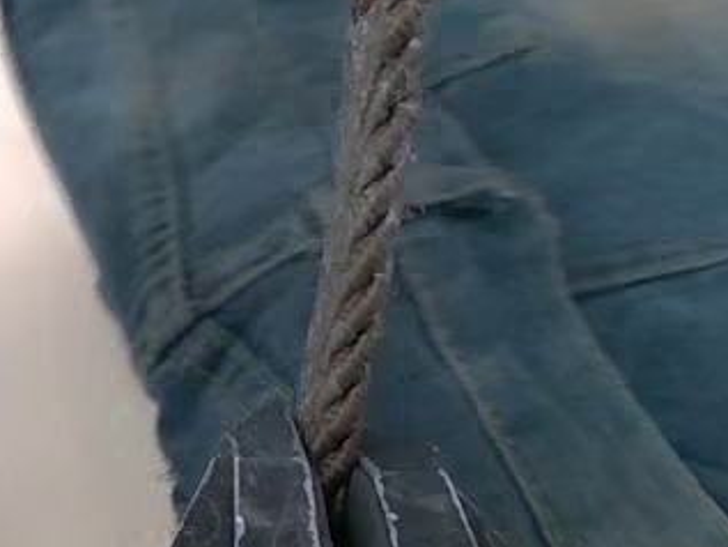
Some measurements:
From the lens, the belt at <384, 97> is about 3.4 inches away.
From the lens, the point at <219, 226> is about 9.0 inches away.
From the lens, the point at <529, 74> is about 11.2 inches away.
